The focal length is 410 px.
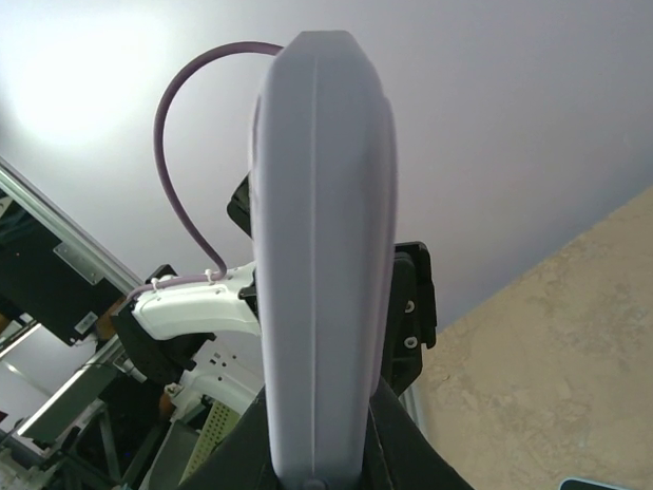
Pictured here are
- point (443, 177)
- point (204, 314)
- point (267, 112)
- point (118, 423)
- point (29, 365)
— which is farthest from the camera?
point (29, 365)

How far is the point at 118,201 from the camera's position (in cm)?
78.5

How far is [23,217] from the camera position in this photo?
0.854m

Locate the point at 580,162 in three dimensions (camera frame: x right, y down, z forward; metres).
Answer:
(0.430, -0.140, 0.695)

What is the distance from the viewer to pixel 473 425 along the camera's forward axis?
56.5 centimetres

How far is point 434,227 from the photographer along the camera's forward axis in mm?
756

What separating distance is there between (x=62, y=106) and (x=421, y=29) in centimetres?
62.7

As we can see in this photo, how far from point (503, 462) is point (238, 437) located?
21.16 inches

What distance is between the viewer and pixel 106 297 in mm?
904

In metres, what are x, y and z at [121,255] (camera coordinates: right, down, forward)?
(-0.414, 0.020, 0.830)

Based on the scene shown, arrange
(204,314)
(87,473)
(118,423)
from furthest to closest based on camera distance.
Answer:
(118,423) → (87,473) → (204,314)

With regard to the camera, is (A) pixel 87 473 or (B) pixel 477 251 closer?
(B) pixel 477 251

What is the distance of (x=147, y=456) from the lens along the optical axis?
318.7 centimetres

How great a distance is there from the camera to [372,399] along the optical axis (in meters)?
0.075

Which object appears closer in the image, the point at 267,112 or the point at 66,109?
the point at 267,112

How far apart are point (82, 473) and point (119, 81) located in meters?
3.304

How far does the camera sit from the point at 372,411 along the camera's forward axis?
2.87 inches

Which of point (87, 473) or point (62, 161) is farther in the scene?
point (87, 473)

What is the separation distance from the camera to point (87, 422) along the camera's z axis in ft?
10.395

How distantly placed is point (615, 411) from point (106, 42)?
2.891ft

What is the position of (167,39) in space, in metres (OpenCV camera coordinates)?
(-0.260, -0.334, 0.667)

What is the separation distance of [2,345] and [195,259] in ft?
12.293

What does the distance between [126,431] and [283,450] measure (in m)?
3.930
